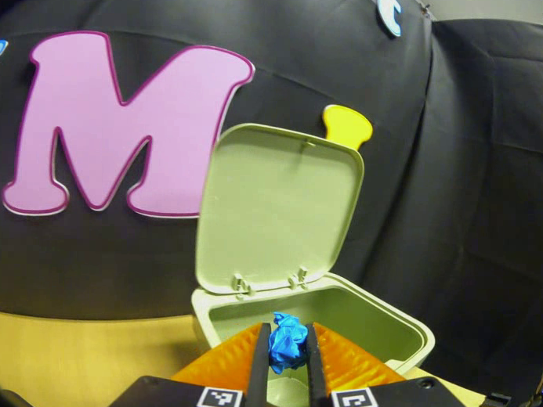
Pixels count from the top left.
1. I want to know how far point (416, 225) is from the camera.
65.5 cm
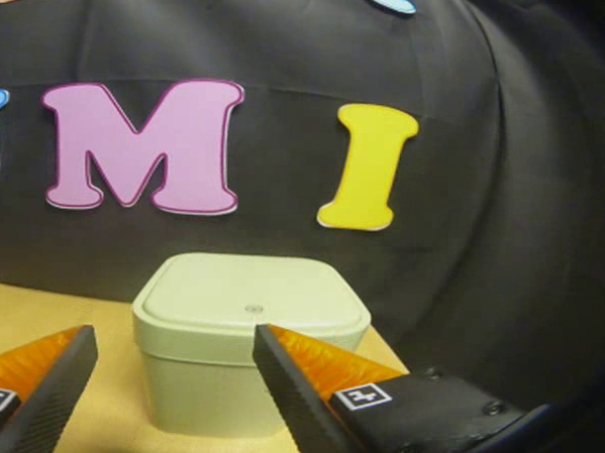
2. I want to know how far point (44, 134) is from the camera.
38.3 cm
